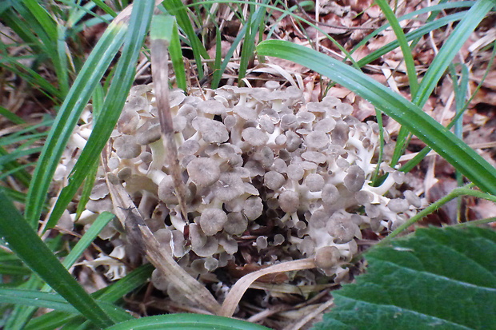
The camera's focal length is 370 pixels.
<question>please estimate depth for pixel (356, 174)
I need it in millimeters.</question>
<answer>Maybe 217 mm.</answer>
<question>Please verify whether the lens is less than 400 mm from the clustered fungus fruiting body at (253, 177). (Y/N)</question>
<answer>Y</answer>
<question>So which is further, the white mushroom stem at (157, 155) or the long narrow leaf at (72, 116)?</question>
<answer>The more distant is the white mushroom stem.</answer>
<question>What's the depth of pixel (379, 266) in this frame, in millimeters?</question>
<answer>The depth is 142 mm.</answer>
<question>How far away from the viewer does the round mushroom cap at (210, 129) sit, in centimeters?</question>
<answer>Roughly 21.1 cm from the viewpoint.</answer>
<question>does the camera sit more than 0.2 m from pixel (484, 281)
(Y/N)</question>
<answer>N</answer>
